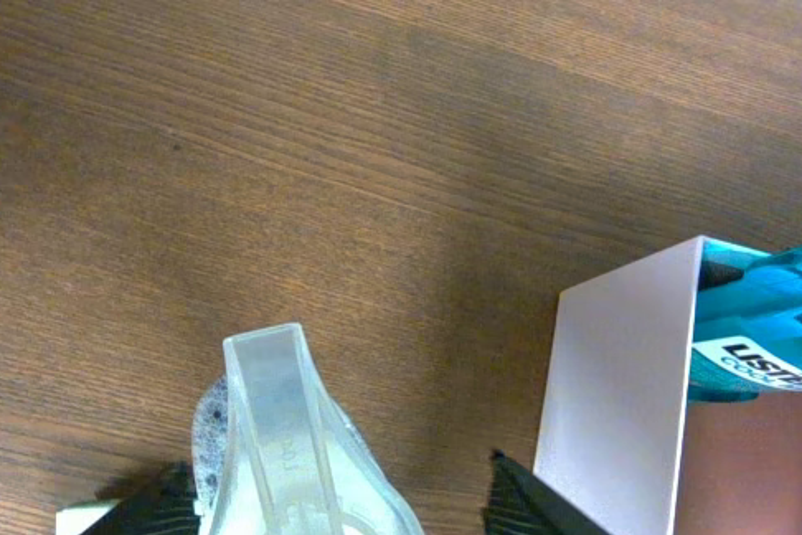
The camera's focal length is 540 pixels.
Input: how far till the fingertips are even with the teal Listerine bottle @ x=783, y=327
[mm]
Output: 63 millimeters
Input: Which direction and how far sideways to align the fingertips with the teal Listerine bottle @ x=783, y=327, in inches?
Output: 5.0 inches to the right
